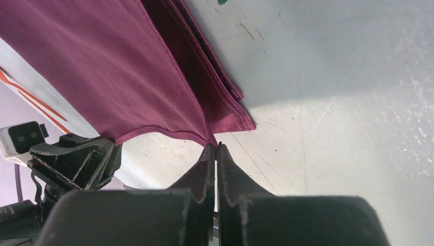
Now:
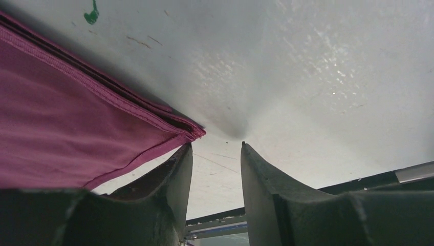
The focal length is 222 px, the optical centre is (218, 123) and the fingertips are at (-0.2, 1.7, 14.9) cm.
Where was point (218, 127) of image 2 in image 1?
[274, 132]
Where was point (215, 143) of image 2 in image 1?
[265, 145]
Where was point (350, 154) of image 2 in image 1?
[399, 227]
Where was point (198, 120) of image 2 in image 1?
[256, 115]
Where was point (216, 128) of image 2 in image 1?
[272, 132]
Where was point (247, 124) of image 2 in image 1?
[301, 141]
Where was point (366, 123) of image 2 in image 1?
[431, 201]
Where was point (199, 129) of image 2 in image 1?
[252, 123]
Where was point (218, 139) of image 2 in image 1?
[269, 142]
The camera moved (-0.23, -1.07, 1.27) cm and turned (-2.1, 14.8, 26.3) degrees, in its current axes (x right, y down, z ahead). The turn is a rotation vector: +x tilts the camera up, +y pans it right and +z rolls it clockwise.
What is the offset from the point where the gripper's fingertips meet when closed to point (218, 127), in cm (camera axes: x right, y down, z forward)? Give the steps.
In image 1: (274, 132)
Lens distortion: small
Corrected for the turn = (274, 132) rotated by (2.1, -14.8, -26.3) degrees = (214, 112)
Shift in y = 112 - 127 = -15 px
Pixels from centre = 112 - 123 = -11 px
Depth = (focal length * move down - pixels from centre * move ahead) / shift = (222 * (-1.07) - (-11) * 1.27) / (-15) = (-237.54 - (-13.97)) / (-15) = -223.57 / (-15) = 14.9 cm
Right of the camera = (x - centre x) * depth / focal length = (218 - 218) * 14.9 / 222 = 0.0 cm
Down from the camera = (y - centre y) * depth / focal length = (127 - 123) * 14.9 / 222 = 0.3 cm
From the fingertips = (right, down, depth) - fingertips = (0.0, 0.3, 14.9) - (-0.2, 1.7, 14.9) = (0.2, -1.4, 0.0) cm
If I closed now, would that point be between the fingertips? maybe
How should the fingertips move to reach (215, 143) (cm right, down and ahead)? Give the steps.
In image 1: (265, 145)
Lens distortion: small
Corrected for the turn = (265, 145) rotated by (2.1, -14.8, -26.3) degrees = (212, 127)
Shift in y = 127 - 143 = -16 px
Pixels from centre = 127 - 123 = 4 px
Depth = (focal length * move down - pixels from centre * move ahead) / shift = (222 * (-1.07) - 4 * 1.27) / (-16) = (-237.54 - 5.08) / (-16) = -242.62 / (-16) = 15.2 cm
Right of the camera = (x - centre x) * depth / focal length = (215 - 218) * 15.2 / 222 = -0.2 cm
Down from the camera = (y - centre y) * depth / focal length = (143 - 123) * 15.2 / 222 = 1.4 cm
From the fingertips = (right, down, depth) - fingertips = (-0.2, 1.4, 15.2) - (-0.2, 1.7, 14.9) = (0.0, -0.3, 0.3) cm
If I closed now, would that point be between the fingertips? yes
